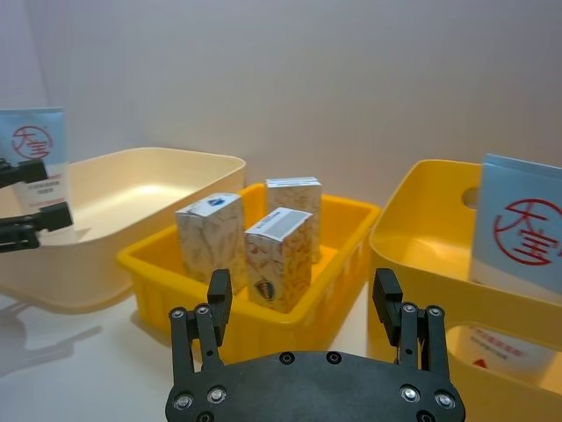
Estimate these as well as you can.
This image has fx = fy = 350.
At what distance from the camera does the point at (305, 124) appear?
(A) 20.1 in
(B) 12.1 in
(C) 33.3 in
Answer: A
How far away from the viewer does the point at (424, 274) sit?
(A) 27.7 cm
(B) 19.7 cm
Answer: B
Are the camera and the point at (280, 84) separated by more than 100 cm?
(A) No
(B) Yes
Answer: A
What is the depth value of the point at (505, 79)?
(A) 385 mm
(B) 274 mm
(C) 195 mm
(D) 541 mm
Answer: A
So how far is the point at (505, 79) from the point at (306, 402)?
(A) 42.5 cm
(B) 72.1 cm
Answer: A
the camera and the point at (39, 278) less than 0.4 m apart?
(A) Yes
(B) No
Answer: A
